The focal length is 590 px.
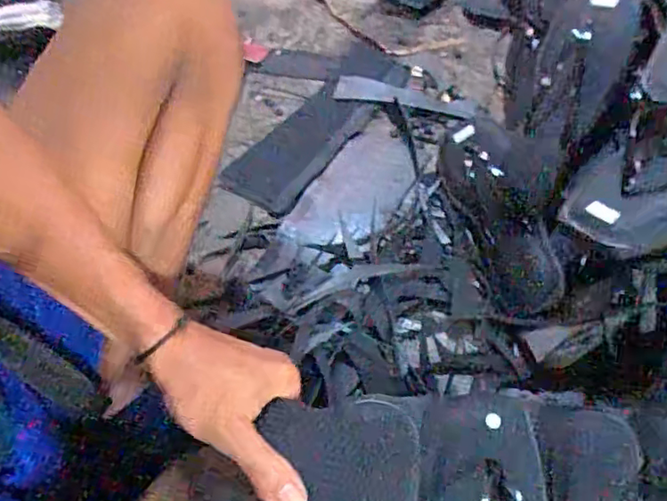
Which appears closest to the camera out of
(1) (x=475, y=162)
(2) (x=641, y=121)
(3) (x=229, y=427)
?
(3) (x=229, y=427)

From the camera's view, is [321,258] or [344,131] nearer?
[321,258]

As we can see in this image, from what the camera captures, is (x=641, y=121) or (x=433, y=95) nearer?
(x=641, y=121)

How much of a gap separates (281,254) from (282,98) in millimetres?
247

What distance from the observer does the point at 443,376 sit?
0.554 meters

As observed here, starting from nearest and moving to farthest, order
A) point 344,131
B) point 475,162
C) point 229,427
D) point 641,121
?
point 229,427 → point 641,121 → point 475,162 → point 344,131

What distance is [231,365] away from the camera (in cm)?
35.7

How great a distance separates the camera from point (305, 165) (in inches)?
28.18

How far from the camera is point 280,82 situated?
31.11 inches

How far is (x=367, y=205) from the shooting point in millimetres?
671

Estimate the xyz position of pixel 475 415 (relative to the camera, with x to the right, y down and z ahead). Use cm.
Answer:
(12.1, 14.0, 49.4)

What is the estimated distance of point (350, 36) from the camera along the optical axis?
0.840 m

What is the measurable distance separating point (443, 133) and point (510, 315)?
257mm

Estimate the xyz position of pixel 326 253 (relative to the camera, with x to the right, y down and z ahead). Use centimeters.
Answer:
(-0.7, 0.3, 60.5)

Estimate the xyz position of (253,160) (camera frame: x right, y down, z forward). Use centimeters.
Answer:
(-9.8, -11.1, 72.7)

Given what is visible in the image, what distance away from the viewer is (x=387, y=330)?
0.576 m

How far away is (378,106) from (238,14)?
0.857 ft

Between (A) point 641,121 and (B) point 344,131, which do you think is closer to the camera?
(A) point 641,121

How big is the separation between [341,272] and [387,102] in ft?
0.903

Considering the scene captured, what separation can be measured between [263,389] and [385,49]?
596mm

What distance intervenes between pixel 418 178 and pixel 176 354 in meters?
0.403

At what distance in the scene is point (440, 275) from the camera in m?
0.602

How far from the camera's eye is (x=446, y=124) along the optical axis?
2.367 ft
